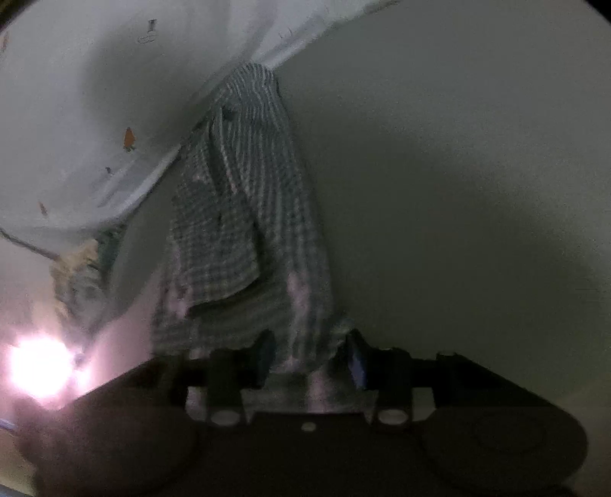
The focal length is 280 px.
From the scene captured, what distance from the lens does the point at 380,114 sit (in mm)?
253

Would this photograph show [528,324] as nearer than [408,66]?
Yes

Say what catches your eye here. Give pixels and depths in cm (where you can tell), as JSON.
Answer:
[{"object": "bright glare", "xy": [37, 367]}, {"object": "crumpled garment", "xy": [80, 275], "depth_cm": 62.2}]

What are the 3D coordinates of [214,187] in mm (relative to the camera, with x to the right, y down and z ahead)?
(-120, -94, 325)

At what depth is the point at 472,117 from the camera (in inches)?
7.25

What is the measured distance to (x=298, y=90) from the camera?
39.8 centimetres

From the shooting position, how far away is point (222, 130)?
1.165ft

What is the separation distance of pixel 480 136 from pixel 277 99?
1.080 ft

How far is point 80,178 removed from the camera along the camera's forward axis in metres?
0.552

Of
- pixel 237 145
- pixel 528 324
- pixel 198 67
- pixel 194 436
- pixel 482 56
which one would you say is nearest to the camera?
pixel 194 436

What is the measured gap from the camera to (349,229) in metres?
0.209

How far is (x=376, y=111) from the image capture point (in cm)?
25.9

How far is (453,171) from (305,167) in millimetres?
153

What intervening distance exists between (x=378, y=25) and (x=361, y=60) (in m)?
0.142

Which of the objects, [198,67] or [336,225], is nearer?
[336,225]

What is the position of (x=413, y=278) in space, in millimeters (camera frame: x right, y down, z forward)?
(61, 8, 161)

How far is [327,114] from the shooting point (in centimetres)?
30.9

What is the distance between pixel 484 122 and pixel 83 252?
3.319 feet
